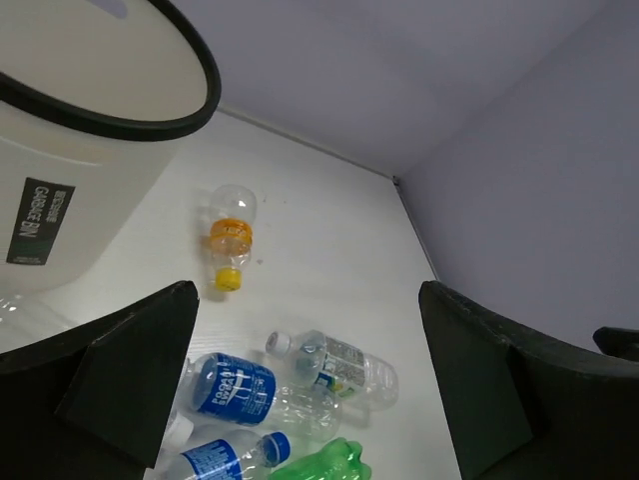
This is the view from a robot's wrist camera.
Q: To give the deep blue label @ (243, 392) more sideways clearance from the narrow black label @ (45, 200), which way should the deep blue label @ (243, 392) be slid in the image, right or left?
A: right
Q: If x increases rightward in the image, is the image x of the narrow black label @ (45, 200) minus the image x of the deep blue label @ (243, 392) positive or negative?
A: negative
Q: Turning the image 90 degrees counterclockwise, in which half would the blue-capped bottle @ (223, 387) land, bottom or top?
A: bottom
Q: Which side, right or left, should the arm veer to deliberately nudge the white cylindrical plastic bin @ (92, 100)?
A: left
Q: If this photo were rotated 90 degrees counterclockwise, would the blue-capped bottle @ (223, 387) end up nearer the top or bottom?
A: bottom
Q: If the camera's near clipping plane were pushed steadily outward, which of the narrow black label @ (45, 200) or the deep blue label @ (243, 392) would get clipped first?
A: the narrow black label
